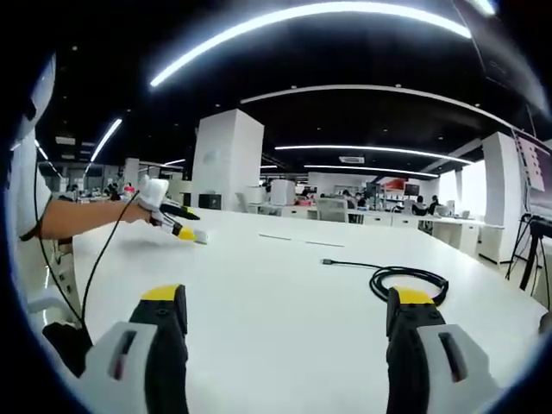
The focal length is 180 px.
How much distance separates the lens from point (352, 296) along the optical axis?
0.233 metres

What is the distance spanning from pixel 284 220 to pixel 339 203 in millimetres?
1249

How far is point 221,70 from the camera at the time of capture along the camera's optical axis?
201.1 cm

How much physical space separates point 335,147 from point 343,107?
6.482 ft

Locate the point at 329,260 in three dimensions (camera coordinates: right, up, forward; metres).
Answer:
(0.093, -0.109, 0.373)

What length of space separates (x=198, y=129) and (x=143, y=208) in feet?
12.529

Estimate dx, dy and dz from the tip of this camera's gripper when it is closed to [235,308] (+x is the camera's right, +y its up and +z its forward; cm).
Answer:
(-7.3, -6.4, 6.5)

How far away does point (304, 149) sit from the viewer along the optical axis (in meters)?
5.388

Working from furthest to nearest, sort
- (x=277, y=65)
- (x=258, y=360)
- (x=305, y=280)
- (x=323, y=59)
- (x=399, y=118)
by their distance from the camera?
1. (x=399, y=118)
2. (x=277, y=65)
3. (x=323, y=59)
4. (x=305, y=280)
5. (x=258, y=360)

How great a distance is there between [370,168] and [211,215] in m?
5.322

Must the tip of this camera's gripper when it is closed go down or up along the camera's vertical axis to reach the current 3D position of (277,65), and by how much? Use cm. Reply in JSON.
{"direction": "up", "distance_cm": 212.0}

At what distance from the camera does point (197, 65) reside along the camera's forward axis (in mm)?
1802

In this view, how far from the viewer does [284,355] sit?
12.2 cm

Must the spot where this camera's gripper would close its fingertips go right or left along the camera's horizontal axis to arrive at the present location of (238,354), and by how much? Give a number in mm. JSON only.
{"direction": "left", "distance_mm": 53}

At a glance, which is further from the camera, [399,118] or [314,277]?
[399,118]

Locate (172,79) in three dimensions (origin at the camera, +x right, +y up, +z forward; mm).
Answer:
(-1903, 2171, 1971)

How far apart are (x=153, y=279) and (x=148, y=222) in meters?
0.221

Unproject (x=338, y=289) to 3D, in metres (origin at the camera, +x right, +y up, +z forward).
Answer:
(0.081, -0.123, 0.257)

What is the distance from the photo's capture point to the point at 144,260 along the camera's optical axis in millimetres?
274

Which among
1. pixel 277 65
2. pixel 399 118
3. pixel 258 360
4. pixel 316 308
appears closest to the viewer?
pixel 258 360

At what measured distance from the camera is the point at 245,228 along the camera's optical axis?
0.757m

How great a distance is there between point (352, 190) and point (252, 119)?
358.3 centimetres

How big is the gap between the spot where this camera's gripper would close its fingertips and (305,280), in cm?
17.4

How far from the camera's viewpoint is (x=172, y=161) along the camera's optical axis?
5351 mm

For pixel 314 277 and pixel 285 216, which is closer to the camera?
pixel 314 277

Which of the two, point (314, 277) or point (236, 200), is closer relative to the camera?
point (314, 277)

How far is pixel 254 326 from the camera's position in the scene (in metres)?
0.162
